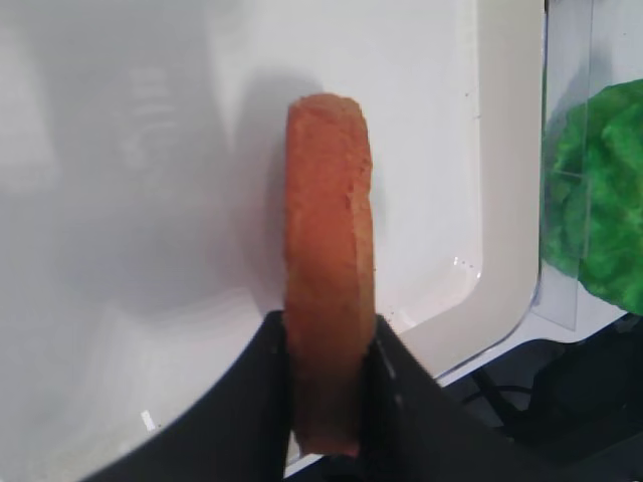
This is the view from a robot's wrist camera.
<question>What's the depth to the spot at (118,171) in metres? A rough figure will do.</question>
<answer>0.15 meters</answer>
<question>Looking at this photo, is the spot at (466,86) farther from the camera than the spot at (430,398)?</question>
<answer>yes</answer>
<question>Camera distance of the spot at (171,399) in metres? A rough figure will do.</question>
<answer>0.18 meters</answer>
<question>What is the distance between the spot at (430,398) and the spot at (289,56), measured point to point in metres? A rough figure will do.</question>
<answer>0.12 meters</answer>
